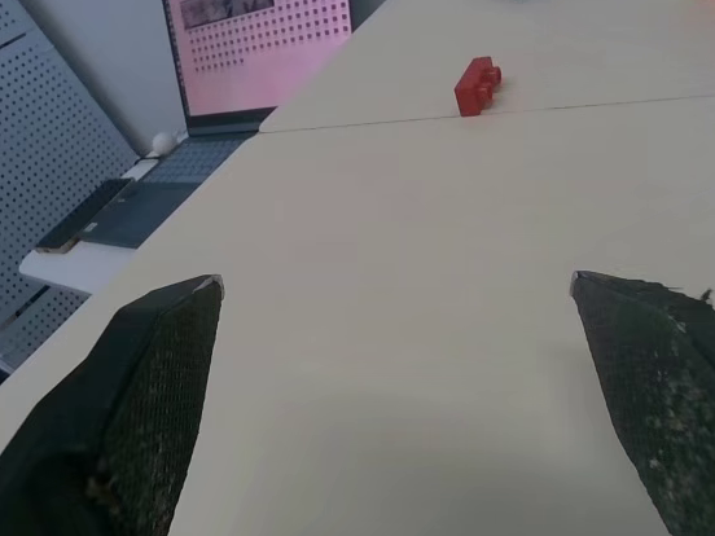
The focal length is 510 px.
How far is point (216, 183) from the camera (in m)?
0.35
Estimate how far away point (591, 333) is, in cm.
9.6
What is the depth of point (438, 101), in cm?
32.0
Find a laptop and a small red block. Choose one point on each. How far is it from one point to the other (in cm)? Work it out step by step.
Laptop: pixel (249, 35), depth ≈ 83.1 cm
Small red block: pixel (477, 86), depth ≈ 28.9 cm
Offset in the image plane ≈ 35.1 cm
Depth offset = 83.1 − 28.9 = 54.2 cm
Distance = √(offset in the image plane² + depth offset²) = √(35.1² + 54.2²) = 64.6 cm
